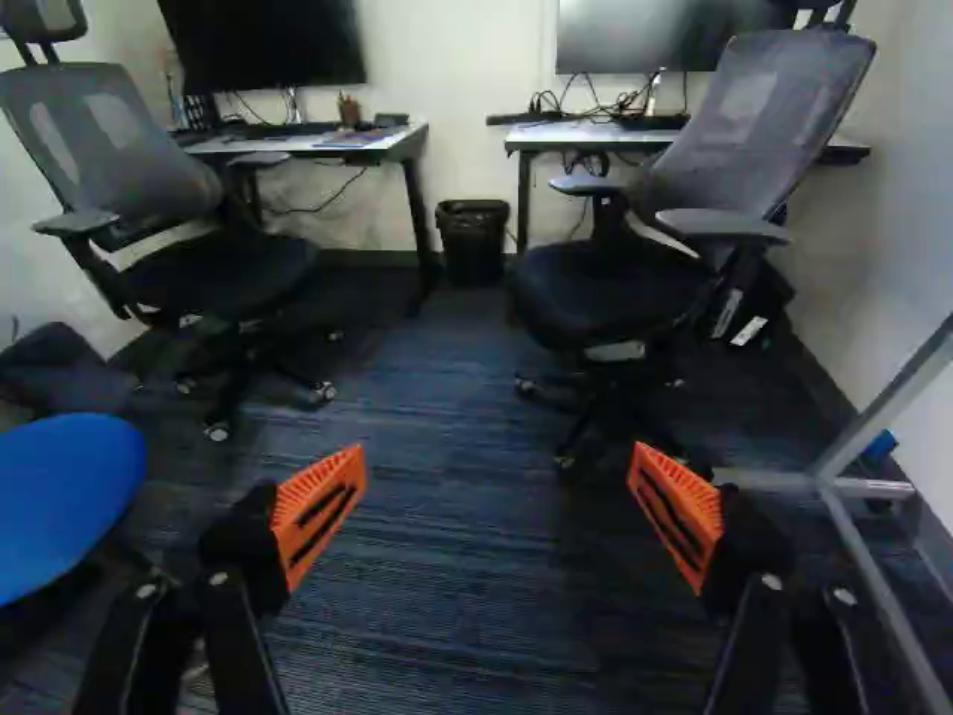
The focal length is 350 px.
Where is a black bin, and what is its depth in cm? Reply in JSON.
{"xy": [471, 224], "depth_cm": 174.1}
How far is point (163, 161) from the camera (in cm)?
103.7
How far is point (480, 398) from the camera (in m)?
1.34
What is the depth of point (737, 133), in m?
0.75
